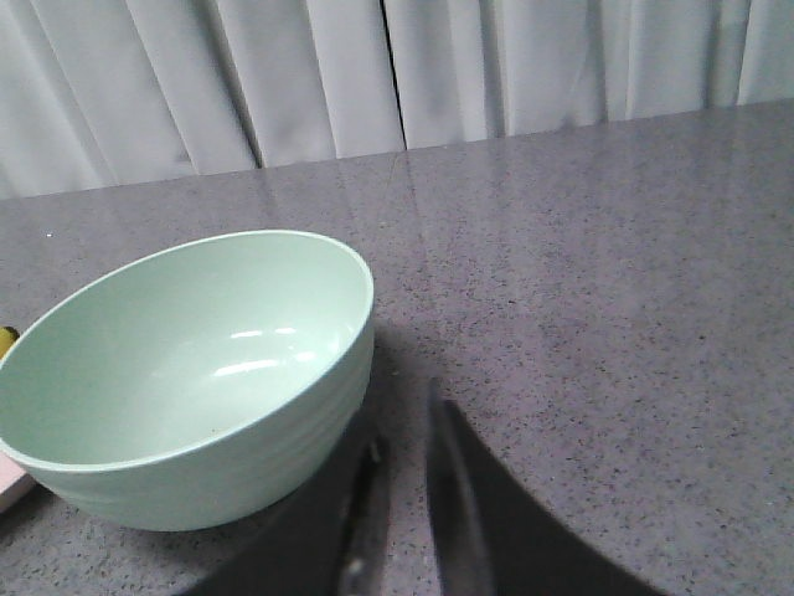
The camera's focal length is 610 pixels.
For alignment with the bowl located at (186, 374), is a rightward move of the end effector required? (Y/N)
N
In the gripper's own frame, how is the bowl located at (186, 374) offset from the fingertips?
5.6 inches to the left / 5.0 inches down / 10.3 inches forward
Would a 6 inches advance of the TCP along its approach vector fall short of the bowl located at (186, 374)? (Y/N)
Y
